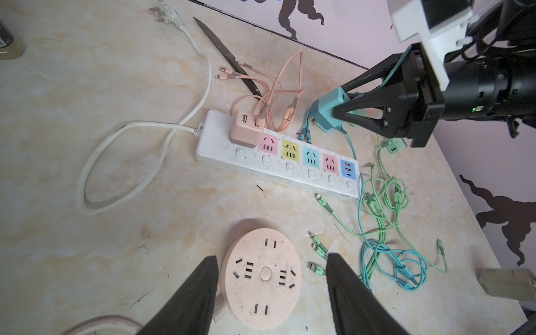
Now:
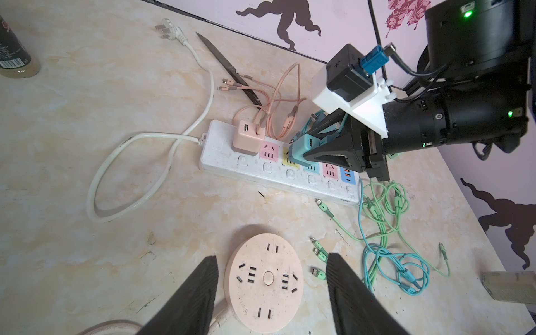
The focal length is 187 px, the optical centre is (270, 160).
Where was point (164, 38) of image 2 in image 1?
[159, 21]
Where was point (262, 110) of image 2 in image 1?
[262, 100]
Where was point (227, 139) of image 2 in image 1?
[225, 130]
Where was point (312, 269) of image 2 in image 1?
[310, 264]
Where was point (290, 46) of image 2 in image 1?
[291, 35]
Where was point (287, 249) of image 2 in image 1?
[286, 244]
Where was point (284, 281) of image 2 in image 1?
[281, 277]
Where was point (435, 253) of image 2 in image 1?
[433, 249]
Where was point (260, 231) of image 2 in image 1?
[258, 225]
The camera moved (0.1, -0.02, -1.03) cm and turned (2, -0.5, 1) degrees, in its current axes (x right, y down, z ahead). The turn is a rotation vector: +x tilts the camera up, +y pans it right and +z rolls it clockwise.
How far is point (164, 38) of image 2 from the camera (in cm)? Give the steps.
Match in image 1: (159, 21)
Lens distortion: small, but non-square pixels can throw off triangulation
Depth by eye: about 37.4 cm
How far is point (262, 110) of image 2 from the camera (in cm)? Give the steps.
Match in image 1: (262, 100)
Lens distortion: small
With the camera's turn undone = (262, 100) rotated by (-2, 0.5, -1) degrees = (263, 107)
Shift in y = 107 - 110 = -3 px, too small to triangulate
Depth by eye: about 39.5 cm
